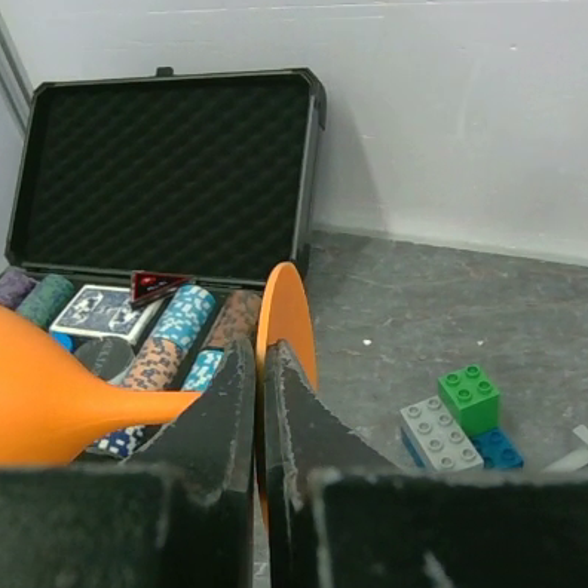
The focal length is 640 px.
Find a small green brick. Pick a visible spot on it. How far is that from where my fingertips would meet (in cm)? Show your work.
Where the fingertips would meet: at (261, 352), depth ≈ 15.0 cm
Small green brick: at (466, 389), depth ≈ 45.0 cm
Forward = object depth − fingertip depth = 45.0 − 15.0 = 30.0 cm
Right of the fingertips ≈ 14.1 cm
Down from the fingertips ≈ 6.0 cm
Distance = √(forward² + right² + down²) = √(30.0² + 14.1² + 6.0²) = 33.7 cm
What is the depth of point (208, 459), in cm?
8.0
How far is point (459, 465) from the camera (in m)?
0.431
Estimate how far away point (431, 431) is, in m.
0.455
